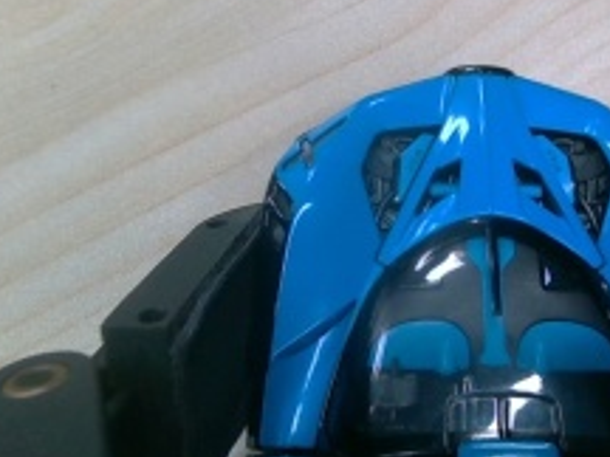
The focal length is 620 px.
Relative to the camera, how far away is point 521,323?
6.9 cm

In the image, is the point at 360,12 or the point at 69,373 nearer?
the point at 69,373

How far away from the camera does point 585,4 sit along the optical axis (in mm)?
119

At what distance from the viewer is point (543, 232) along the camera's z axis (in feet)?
0.232

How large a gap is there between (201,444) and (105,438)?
0.050 ft

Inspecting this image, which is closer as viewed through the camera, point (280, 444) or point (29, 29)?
point (280, 444)

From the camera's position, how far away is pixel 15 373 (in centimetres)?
7.1

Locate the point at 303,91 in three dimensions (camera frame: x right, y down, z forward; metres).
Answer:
(0.000, -0.027, 0.123)

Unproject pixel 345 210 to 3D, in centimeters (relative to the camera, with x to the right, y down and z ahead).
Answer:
(0.6, -0.2, 7.9)

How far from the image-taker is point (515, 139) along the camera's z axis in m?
0.077

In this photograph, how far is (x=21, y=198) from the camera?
125mm

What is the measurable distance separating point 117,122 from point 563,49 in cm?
9.0

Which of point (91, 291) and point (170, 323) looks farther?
point (91, 291)

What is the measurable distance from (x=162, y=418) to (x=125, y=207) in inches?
2.38

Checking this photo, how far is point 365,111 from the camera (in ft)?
0.275

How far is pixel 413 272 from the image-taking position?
2.91 inches

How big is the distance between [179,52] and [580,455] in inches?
4.14
